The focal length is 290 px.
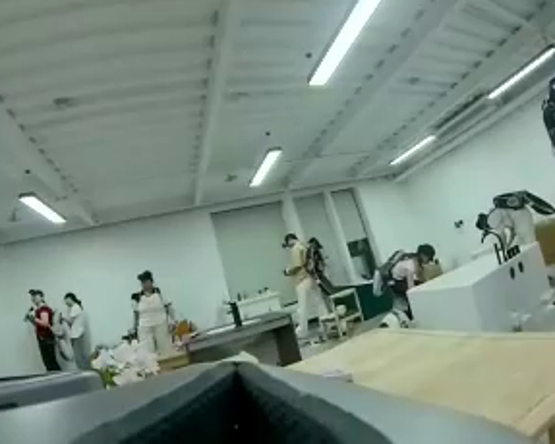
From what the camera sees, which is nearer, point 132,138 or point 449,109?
point 132,138

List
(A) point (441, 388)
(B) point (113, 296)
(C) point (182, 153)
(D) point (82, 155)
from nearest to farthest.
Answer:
(A) point (441, 388)
(D) point (82, 155)
(C) point (182, 153)
(B) point (113, 296)

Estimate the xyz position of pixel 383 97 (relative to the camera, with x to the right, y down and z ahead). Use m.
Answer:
(1.456, -1.662, 3.731)

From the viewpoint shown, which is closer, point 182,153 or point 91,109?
point 91,109

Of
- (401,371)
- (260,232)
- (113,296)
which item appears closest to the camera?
(401,371)

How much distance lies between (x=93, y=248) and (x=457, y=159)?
251.88 inches

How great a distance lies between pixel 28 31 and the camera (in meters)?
1.286

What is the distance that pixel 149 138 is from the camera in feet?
9.951

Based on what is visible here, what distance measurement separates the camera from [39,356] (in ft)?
11.457

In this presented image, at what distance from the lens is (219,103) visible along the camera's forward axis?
255.9 centimetres

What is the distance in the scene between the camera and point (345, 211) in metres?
5.313

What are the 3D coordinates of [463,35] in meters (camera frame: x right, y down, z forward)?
(2.138, -2.064, 2.756)

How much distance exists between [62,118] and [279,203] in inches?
148.90

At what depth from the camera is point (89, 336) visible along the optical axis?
3.817 meters

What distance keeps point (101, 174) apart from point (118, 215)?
47.52 inches

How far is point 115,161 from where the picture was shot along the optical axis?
322.0 centimetres

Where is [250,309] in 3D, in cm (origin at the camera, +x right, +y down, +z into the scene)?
(-42.3, 143.7, 463.5)

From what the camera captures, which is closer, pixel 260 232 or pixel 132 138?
pixel 132 138

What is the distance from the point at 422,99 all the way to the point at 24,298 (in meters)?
6.963

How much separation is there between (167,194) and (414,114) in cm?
429.6

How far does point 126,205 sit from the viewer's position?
450.4cm

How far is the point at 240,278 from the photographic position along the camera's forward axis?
4.740 metres

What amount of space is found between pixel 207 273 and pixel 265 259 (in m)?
1.010
